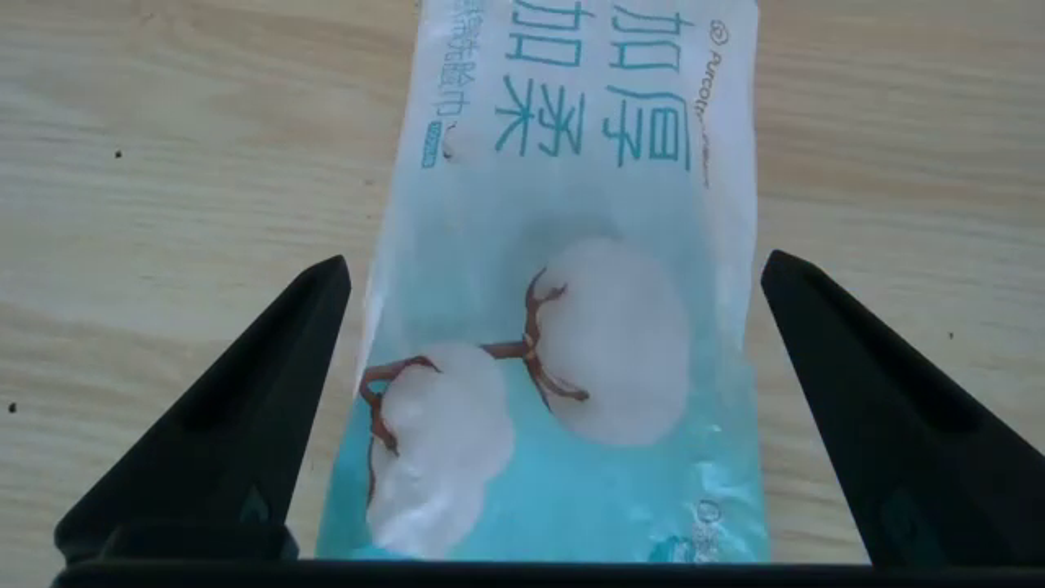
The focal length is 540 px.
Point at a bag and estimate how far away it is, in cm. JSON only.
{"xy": [549, 443], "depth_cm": 12.1}
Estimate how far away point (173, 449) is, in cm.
7.1
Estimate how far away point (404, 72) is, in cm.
22.9
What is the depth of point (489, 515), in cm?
11.8
